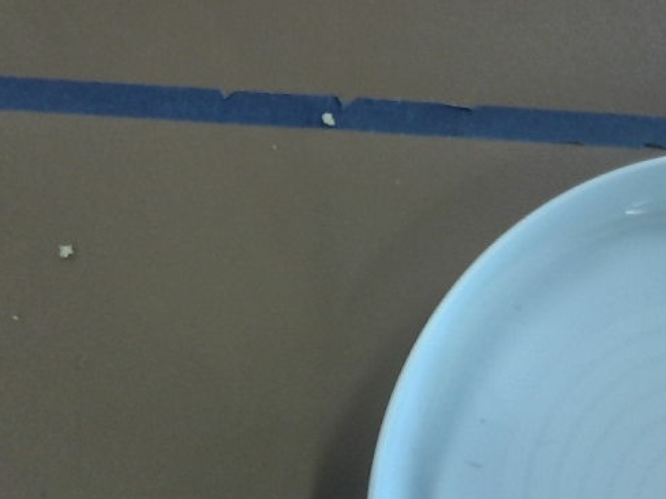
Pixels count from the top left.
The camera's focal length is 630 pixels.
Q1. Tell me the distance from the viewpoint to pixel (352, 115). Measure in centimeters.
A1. 17.4cm

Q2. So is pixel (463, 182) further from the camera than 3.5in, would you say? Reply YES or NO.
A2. YES

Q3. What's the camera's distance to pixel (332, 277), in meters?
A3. 0.167m

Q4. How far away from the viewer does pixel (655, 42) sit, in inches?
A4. 7.2in

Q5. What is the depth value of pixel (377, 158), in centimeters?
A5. 17.3cm

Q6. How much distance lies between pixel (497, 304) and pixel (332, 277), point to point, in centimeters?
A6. 4.2cm

